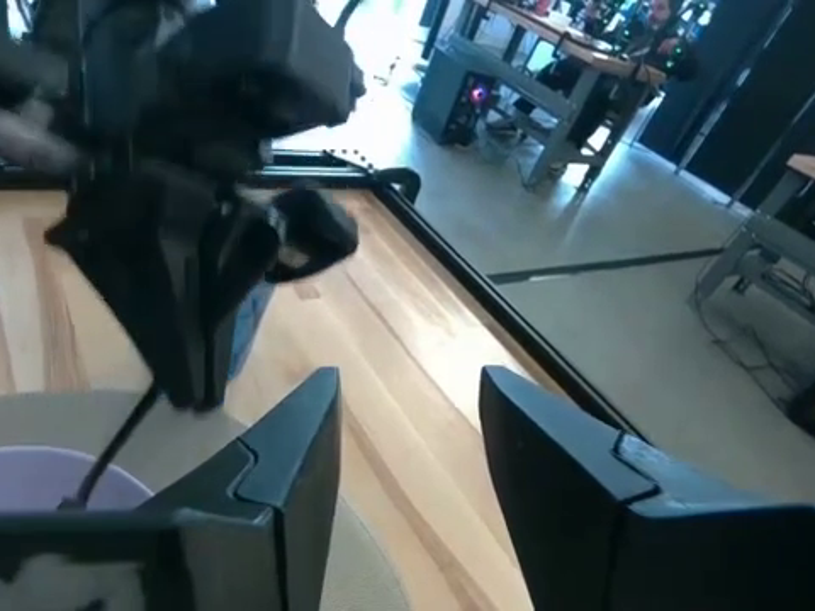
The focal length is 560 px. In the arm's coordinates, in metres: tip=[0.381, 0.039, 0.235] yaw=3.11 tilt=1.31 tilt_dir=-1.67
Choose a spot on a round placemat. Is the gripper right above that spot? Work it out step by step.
Round placemat: pixel (70, 421)
Going straight down, the gripper lands: below the picture
Offset right in the picture ~ -0.150 m
Offset up in the picture ~ 0.165 m
Picture right, in the arm's axes = (cos(yaw), sin(yaw)) = (cos(3.11), sin(3.11)) = (-1.000, 0.032)
Picture up, in the arm's axes = (-sin(yaw), cos(yaw)) = (-0.032, -1.000)
Move = offset right * picture right + offset up * picture up = -0.150 * (-1.000, 0.032) + 0.165 * (-0.032, -1.000) = (0.145, -0.170) m
Goal = tip + move = (0.381, 0.039) + (0.145, -0.170) = (0.526, -0.131) m
Length of the move = sqrt(0.145**2 + (-0.170)**2) = 0.223 m
Lined up (within 0.02 m)? 0.223 >= 0.02, so no
